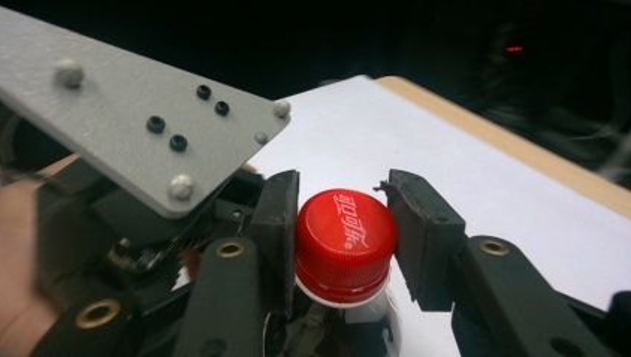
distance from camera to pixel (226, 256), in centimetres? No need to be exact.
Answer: Looks like 7 cm.
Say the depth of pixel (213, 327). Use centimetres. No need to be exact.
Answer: I'd estimate 5 cm.
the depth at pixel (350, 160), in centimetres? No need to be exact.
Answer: Looks like 44 cm.
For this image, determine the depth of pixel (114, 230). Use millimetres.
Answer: 101 mm or so.
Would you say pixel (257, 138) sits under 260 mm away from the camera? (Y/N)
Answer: Y.
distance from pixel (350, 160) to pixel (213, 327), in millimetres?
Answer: About 400 mm, straight-line.
